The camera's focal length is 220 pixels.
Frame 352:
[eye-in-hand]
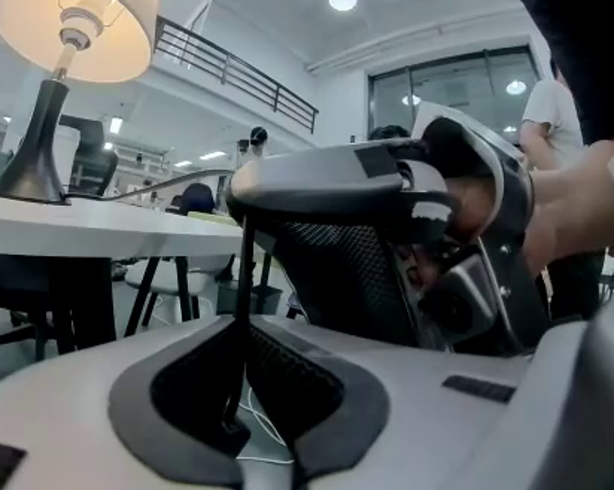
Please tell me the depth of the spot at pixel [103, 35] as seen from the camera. 0.4 ft
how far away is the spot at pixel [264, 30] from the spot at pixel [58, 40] 17.3 ft
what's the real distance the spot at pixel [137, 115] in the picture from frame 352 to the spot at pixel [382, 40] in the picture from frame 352 16.2 ft
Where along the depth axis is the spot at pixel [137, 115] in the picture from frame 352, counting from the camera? 8.9 ft
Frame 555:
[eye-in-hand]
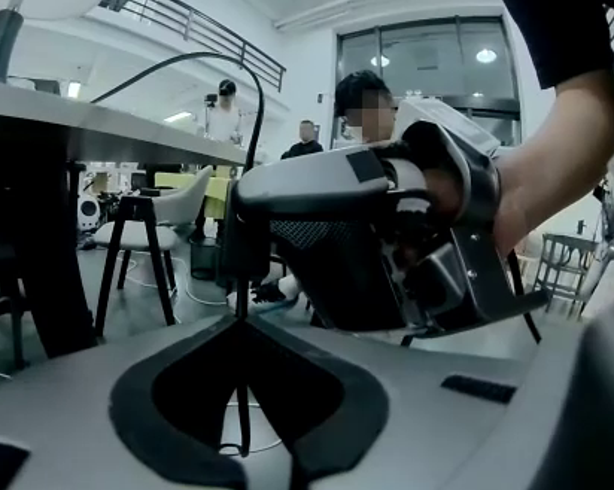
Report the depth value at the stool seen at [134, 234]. 2.3 ft
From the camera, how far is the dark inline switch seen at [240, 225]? 0.4 ft
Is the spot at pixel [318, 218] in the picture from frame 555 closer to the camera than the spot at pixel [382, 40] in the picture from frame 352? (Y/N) Y
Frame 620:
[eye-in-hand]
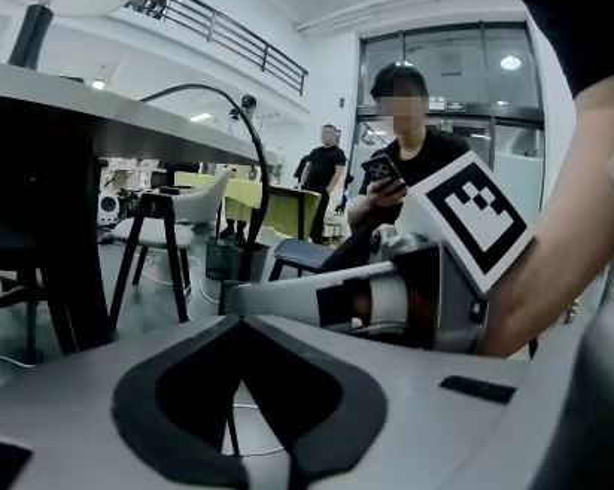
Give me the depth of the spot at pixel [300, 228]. 5.4 ft
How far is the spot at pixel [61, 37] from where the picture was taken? 3.0 ft
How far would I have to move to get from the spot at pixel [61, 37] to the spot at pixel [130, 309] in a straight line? 11.4 ft
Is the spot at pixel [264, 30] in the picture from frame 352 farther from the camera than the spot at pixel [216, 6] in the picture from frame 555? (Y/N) Y
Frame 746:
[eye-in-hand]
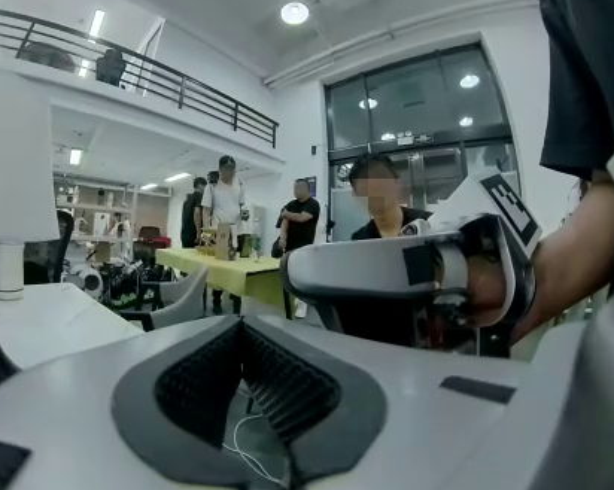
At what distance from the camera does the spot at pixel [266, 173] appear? 16.6 ft
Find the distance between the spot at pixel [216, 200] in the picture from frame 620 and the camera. 3.1 ft
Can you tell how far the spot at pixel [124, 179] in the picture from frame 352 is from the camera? 8.1 ft
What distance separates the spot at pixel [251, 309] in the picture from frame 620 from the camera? 0.4 ft
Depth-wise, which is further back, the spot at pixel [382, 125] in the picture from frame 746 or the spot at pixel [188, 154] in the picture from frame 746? the spot at pixel [382, 125] in the picture from frame 746
